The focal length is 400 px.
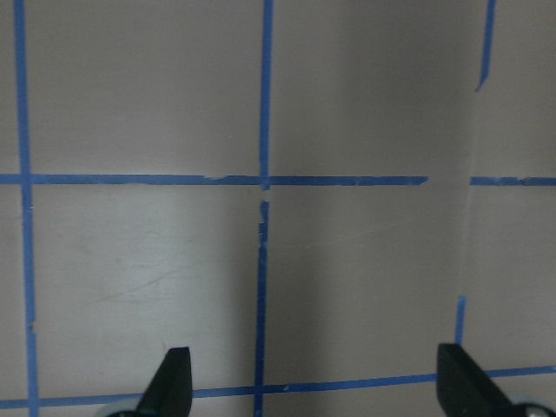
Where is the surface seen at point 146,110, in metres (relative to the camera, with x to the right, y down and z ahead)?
(-0.137, -0.101, 0.411)

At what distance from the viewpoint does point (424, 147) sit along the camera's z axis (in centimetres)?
45.4

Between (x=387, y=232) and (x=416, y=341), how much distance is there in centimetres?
14.0

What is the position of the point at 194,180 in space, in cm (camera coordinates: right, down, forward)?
(-9.1, -3.2, 42.6)

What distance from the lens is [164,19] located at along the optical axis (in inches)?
15.85

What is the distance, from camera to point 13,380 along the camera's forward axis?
42.7 centimetres

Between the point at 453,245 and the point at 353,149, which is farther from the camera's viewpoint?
the point at 453,245

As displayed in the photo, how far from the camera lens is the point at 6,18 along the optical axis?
385 millimetres

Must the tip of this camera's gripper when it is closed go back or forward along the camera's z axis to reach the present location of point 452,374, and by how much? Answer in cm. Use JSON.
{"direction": "back", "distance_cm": 2.8}

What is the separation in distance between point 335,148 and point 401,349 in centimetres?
25.2

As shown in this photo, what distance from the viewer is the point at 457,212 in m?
0.469

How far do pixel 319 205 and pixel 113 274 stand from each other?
0.233 meters

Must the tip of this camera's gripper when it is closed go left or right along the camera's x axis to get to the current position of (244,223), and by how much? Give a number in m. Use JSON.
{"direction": "left", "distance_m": 0.052}

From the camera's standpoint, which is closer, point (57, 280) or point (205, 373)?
point (57, 280)

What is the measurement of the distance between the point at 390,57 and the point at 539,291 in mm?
339

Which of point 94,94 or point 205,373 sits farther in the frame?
point 205,373

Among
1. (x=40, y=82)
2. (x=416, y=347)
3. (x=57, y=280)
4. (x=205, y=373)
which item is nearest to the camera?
(x=40, y=82)

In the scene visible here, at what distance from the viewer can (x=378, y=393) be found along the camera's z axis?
0.485m

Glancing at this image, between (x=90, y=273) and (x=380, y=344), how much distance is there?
1.100 feet

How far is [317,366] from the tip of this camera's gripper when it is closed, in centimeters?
33.6

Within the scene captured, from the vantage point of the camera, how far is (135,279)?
43.1 cm

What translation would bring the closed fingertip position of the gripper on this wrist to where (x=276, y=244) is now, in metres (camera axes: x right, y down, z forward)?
(-0.017, -0.019, 0.286)

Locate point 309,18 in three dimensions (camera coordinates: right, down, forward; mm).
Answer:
(30, -200, 421)

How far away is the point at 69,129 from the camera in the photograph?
1.326 feet

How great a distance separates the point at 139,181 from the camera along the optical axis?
1.375 feet

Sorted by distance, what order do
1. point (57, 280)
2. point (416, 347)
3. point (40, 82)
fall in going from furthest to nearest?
point (416, 347), point (57, 280), point (40, 82)

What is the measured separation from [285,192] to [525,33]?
325 millimetres
